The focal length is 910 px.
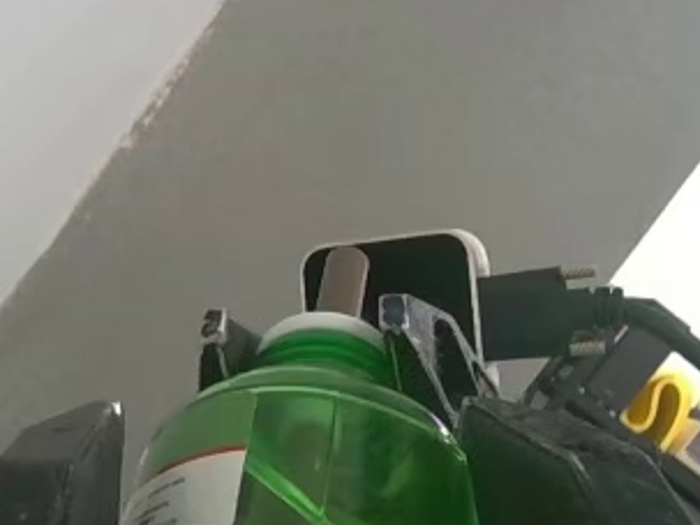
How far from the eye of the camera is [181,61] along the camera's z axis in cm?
64.4

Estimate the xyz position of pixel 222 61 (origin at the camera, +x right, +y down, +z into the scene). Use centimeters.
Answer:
(-9.1, -14.0, 64.8)

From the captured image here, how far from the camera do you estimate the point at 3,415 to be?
25.22 inches

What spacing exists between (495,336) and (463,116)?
17.96 inches

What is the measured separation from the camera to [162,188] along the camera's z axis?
64.5 cm

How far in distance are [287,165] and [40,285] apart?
7.70 inches

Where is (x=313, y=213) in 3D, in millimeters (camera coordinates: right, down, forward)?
(-28, -34, 654)

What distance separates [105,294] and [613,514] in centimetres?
60.2

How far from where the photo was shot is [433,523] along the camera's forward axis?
0.104 metres

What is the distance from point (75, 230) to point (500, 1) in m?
0.333

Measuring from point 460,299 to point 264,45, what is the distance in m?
0.470

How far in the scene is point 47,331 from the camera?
0.637 m

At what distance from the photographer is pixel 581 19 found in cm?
66.7

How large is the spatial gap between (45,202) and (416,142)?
25.9 cm

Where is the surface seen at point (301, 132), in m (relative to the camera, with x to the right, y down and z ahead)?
(-0.036, -0.090, 0.653)

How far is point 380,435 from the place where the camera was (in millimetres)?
107

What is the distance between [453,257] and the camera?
0.725 feet

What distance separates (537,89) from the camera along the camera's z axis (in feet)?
2.184
